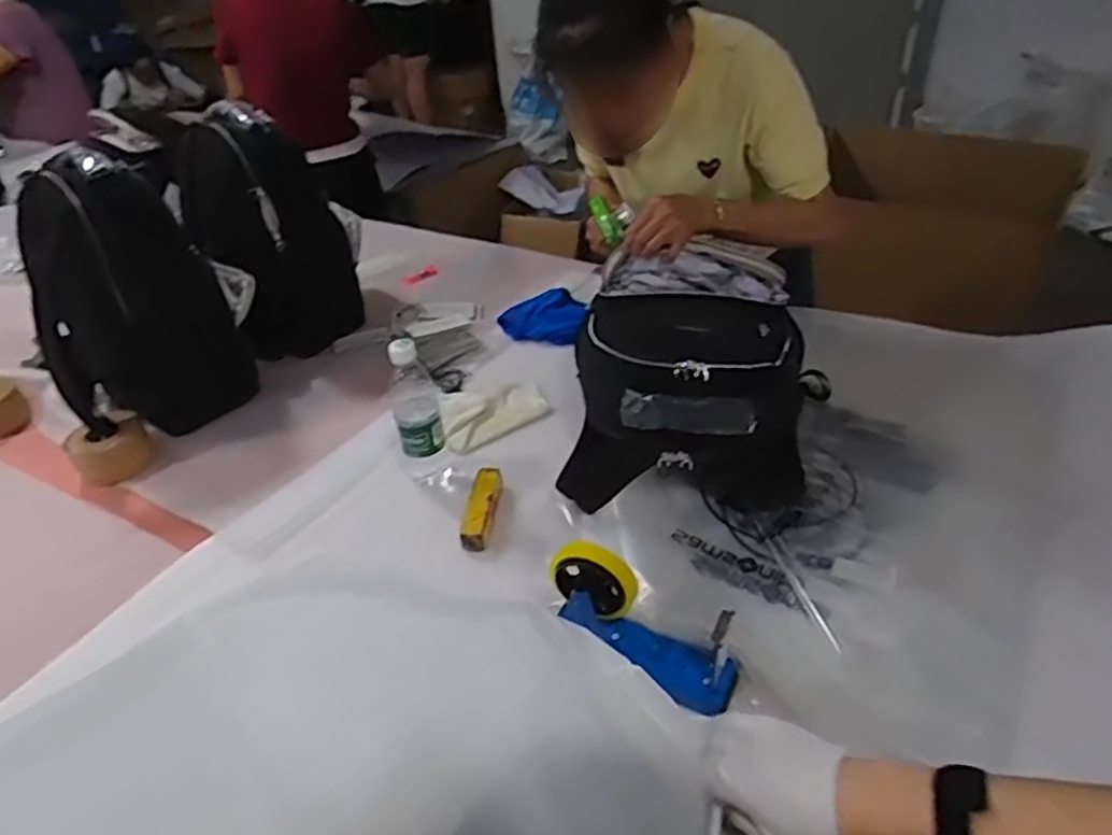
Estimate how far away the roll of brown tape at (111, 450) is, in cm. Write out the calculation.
Endpoints: (74, 467), (147, 431)
Real size: about 13.0 cm
Size in pixels = sqrt((147 - 74)^2 + (467 - 431)^2) = 81 px
Focal length: about 730 px
Distance from the camera = focal length * real size / size in pixels = 730 * 13.0 / 81 = 117.2 cm
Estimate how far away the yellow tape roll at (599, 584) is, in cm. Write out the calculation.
Endpoints: (553, 557), (636, 598)
Real size: about 9.7 cm
Size in pixels = sqrt((636 - 553)^2 + (598 - 557)^2) = 93 px
Distance from the camera = focal length * real size / size in pixels = 730 * 9.7 / 93 = 76.1 cm
